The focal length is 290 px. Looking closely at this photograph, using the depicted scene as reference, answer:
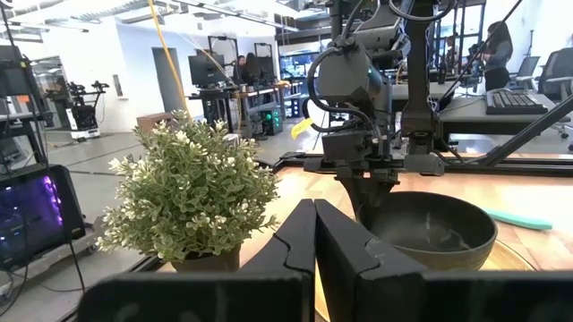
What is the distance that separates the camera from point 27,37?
16.023 feet

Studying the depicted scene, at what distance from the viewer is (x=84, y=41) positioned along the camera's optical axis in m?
5.08

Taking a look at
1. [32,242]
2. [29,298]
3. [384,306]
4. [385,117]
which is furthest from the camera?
[32,242]

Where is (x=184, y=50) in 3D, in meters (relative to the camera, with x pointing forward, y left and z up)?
(5.121, 1.843, 2.015)

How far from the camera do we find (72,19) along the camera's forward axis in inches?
194.83

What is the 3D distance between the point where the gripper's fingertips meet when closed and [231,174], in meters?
0.17

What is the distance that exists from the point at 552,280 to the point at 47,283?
233.7 cm

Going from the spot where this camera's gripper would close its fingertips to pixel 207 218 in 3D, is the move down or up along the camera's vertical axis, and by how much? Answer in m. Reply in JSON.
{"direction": "down", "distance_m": 0.029}

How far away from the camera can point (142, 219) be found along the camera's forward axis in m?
0.25

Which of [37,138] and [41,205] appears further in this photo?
[37,138]

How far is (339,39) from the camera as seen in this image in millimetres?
317

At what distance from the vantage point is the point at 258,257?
64 mm

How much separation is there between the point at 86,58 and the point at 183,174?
633.5 cm

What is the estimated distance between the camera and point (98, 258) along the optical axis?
194.1 cm

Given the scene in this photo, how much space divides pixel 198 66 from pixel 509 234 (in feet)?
14.60

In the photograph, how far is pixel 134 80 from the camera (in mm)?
5377

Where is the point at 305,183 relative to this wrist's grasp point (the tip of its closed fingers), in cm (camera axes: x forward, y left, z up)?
(57.1, -3.0, -2.8)

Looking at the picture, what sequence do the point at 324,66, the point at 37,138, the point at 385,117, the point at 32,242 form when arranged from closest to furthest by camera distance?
the point at 324,66, the point at 385,117, the point at 32,242, the point at 37,138

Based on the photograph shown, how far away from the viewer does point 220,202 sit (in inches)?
10.70

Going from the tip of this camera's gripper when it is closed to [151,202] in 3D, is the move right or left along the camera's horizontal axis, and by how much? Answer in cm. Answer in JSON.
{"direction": "left", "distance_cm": 13.1}

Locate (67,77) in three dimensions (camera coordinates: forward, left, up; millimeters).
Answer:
(5180, 3994, 1565)

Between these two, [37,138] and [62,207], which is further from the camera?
[37,138]

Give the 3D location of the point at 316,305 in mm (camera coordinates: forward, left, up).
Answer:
(313, -30, -154)

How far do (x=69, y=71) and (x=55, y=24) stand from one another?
756 mm

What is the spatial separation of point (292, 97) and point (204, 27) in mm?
1991

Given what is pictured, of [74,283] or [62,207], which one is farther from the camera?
[62,207]

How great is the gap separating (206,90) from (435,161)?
4332 mm
